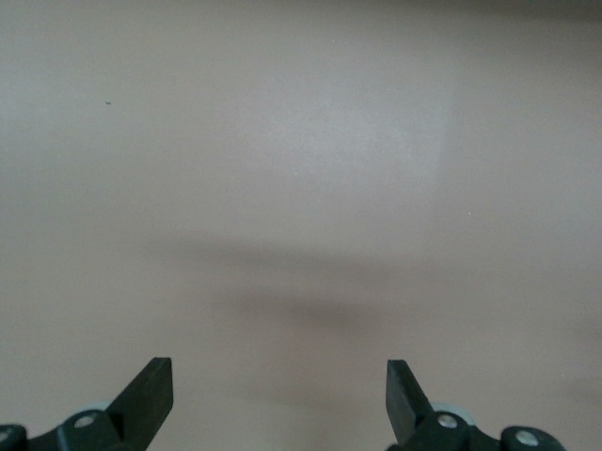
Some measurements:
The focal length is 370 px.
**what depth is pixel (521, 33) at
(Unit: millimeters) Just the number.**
525

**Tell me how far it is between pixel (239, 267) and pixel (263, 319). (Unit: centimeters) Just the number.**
10

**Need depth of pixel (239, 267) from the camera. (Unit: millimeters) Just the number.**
587

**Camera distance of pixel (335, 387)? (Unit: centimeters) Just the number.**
60

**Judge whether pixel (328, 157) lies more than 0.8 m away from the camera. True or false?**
False.

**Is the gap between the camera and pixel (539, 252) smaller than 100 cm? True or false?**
True.

